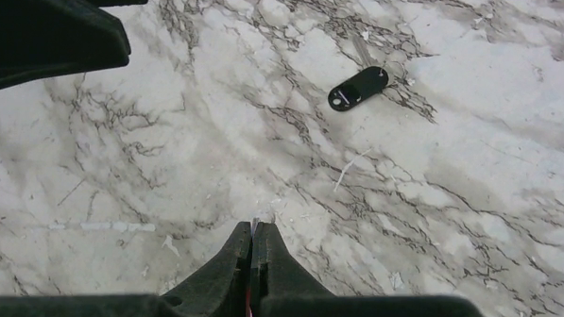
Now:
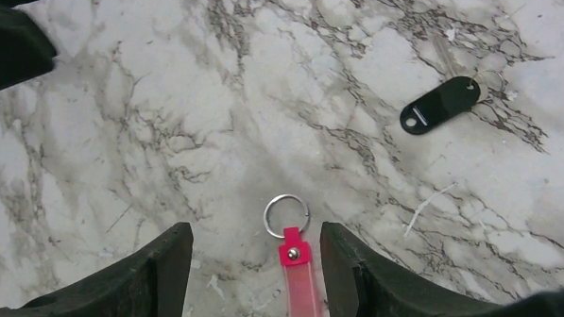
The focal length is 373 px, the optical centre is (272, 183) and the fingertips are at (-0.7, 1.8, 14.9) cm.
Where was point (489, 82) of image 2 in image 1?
[394, 71]
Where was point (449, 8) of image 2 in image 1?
[363, 15]
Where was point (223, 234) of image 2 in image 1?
[177, 199]
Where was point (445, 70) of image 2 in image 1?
[362, 62]
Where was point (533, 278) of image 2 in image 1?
[430, 216]
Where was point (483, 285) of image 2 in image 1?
[395, 224]
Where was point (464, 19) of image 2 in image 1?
[375, 24]
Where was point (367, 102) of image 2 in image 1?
[302, 86]
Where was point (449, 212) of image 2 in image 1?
[368, 170]
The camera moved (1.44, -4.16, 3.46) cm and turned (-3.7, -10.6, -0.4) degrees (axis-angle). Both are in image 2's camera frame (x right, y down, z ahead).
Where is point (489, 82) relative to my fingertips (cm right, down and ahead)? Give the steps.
Same point in image 1: (394, 71)
Lens distortion: small
Corrected for the turn = (394, 71) rotated by (3.7, 10.6, 0.4) degrees = (481, 34)
Shift in y = 34 - 82 = -48 px
Pixels from centre = 34 - 183 = -149 px
Depth = (focal length * move down - pixels from centre * move ahead) / shift = (373 * (-4.16) - (-149) * 3.46) / (-48) = (-1551.68 - (-515.54)) / (-48) = -1036.14 / (-48) = 21.6 cm
Right of the camera = (x - centre x) * depth / focal length = (489 - 272) * 21.6 / 373 = 12.6 cm
Down from the camera = (y - centre y) * depth / focal length = (82 - 183) * 21.6 / 373 = -5.8 cm
From the fingertips = (right, down, depth) - fingertips = (12.6, -5.8, 21.6) - (-0.7, 1.8, 14.9) = (13.3, -7.6, 6.7) cm
If I closed now, would that point be between the fingertips? no
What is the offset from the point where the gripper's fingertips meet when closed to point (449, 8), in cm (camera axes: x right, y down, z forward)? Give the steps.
Same point in image 1: (363, 15)
Lens distortion: small
Corrected for the turn = (363, 15) rotated by (3.7, 10.6, 0.4) degrees = (447, -27)
Shift in y = -27 - 8 = -35 px
Pixels from centre = -27 - 183 = -210 px
Depth = (focal length * move down - pixels from centre * move ahead) / shift = (373 * (-4.16) - (-210) * 3.46) / (-35) = (-1551.68 - (-726.6)) / (-35) = -825.08 / (-35) = 23.6 cm
Right of the camera ~ 11.3 cm
Down from the camera ~ -11.2 cm
From the fingertips = (right, down, depth) - fingertips = (11.3, -11.2, 23.6) - (-0.7, 1.8, 14.9) = (12.0, -13.0, 8.7) cm
If I closed now, would that point be between the fingertips? no
